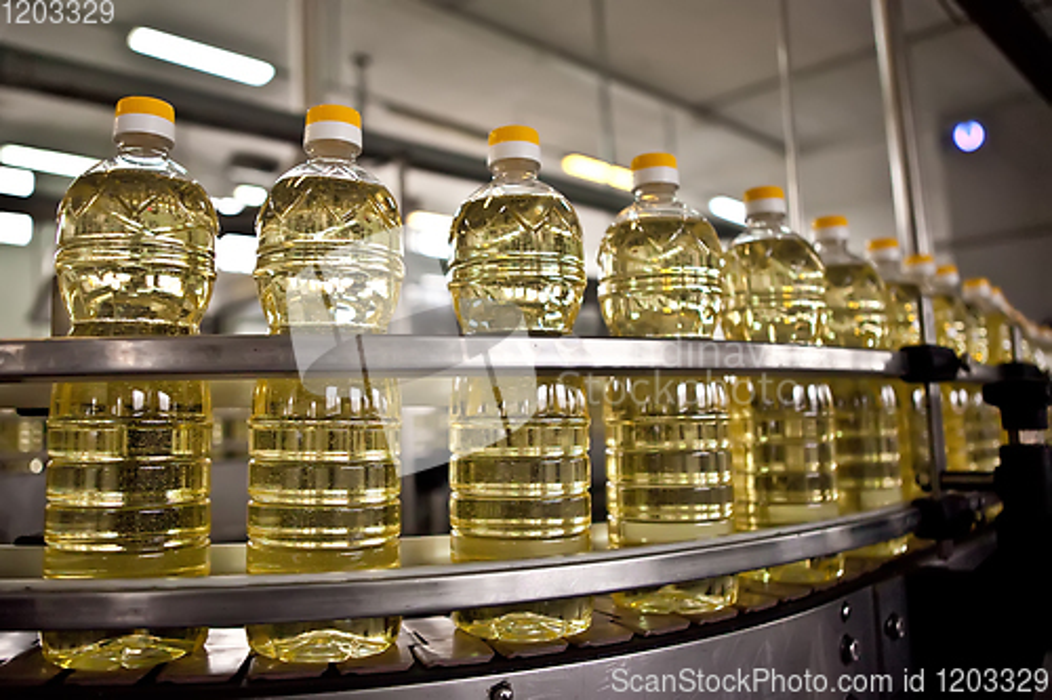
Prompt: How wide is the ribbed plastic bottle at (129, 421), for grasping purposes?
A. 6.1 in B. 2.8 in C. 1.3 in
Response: B

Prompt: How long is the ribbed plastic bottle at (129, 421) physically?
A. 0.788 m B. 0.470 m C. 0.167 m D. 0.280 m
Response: D

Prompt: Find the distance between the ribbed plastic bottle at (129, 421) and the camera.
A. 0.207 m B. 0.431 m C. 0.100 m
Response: B

